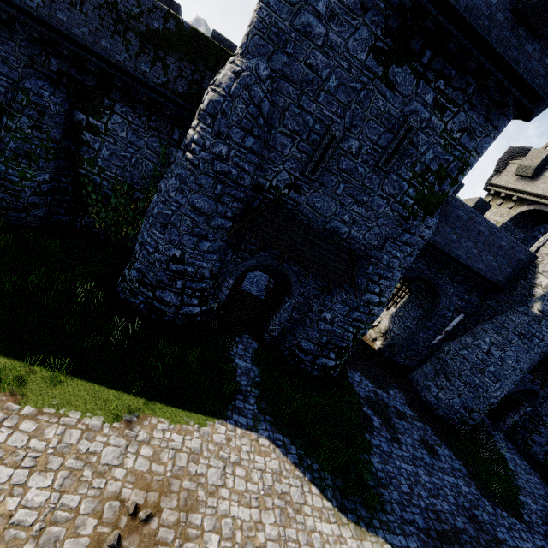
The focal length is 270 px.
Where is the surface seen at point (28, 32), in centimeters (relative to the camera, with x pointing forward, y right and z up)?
(1013, -907, 891)

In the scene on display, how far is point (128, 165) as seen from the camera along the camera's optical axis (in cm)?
1281

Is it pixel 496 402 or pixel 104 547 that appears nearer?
pixel 104 547

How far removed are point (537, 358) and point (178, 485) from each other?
19.8 meters

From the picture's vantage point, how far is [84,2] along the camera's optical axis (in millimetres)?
9766

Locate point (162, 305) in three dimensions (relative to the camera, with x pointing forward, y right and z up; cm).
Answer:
(1145, -467, -131)

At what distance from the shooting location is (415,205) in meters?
11.6

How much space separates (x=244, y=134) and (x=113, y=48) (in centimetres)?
640

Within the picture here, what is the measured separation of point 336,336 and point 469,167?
30.1ft

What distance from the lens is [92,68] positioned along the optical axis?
1075cm

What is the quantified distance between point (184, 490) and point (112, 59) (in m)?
14.7

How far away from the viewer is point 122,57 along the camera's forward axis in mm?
10570

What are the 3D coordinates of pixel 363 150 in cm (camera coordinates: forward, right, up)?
(1040, 340, 470)

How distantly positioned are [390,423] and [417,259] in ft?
30.4

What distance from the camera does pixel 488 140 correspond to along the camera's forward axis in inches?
417

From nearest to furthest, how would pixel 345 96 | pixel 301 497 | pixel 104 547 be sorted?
pixel 104 547 < pixel 301 497 < pixel 345 96

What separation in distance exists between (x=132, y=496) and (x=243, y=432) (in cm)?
374

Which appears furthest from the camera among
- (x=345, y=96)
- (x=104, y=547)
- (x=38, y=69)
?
(x=38, y=69)

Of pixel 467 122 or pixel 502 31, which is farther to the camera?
pixel 467 122

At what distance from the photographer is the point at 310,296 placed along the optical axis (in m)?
13.4

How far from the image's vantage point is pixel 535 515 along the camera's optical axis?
14.1m

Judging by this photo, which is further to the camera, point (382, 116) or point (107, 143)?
point (107, 143)

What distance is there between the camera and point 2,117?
455 inches
